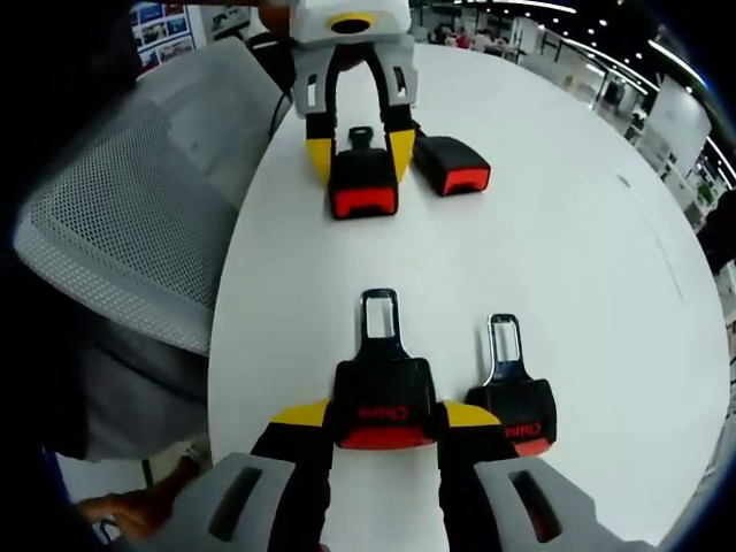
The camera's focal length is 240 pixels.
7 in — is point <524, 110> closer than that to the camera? no
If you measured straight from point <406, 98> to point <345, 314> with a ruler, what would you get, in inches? 6.9 in
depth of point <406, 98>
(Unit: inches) 6.0 in
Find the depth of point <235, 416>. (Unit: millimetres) 123 mm
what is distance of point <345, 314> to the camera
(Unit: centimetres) 15.4 cm
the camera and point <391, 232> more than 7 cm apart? yes
